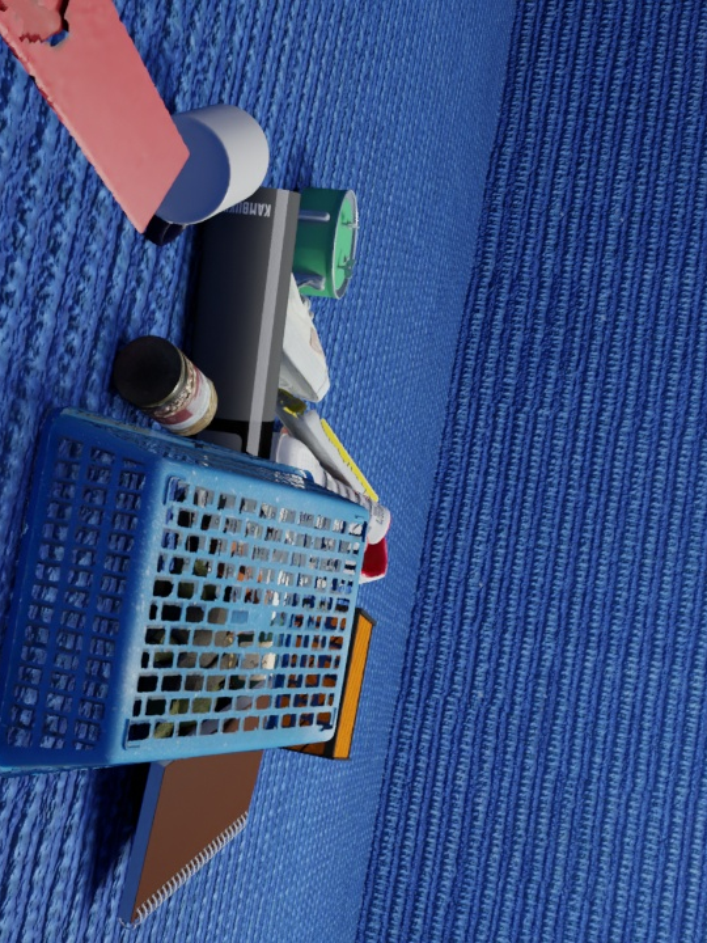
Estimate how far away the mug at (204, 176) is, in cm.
92.6
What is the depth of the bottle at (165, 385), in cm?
95.4
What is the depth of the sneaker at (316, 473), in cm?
123.8
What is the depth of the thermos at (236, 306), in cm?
107.4
